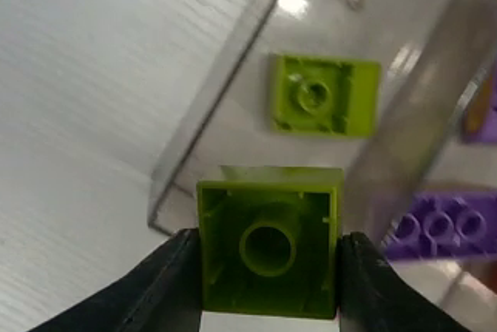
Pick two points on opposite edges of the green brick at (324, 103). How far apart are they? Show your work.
Physical size ≈ 3.0 cm
Edges: (322, 133), (328, 58)
Size in the image = √((328 - 322)² + (133 - 58)²) = 75 px
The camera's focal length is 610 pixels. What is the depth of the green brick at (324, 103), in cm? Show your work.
Distance from the camera = focal length · physical size / size in the image = 610 · 3.0 / 75 = 24.4 cm
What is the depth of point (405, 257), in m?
0.265
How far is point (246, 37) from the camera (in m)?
0.254
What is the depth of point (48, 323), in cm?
8.9
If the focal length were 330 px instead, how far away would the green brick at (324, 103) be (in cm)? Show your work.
Distance from the camera = focal length · physical size / size in the image = 330 · 3.0 / 75 = 13.2 cm
